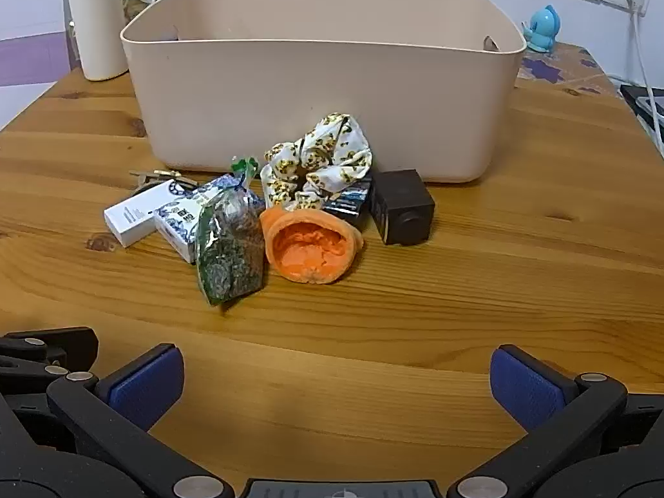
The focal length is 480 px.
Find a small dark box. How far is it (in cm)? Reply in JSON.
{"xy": [402, 205], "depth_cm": 30.6}
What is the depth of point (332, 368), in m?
0.25
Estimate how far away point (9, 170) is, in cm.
38.4
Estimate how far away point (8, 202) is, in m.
0.35
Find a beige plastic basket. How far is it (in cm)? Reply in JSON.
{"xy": [237, 65], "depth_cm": 29.4}
